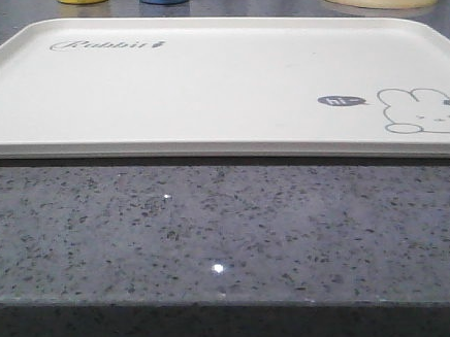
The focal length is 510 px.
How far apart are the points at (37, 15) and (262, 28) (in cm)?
43.9
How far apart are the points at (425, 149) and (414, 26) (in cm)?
26.0
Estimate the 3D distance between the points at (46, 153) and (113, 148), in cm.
3.5
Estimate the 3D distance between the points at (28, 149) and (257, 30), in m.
0.295
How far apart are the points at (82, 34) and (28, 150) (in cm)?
25.9
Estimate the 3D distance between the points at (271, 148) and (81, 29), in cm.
30.8
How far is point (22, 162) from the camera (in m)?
0.273
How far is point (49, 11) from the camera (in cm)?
78.9
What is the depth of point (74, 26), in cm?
50.3
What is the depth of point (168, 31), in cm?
50.4
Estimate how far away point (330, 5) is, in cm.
64.8
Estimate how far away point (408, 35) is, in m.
0.492
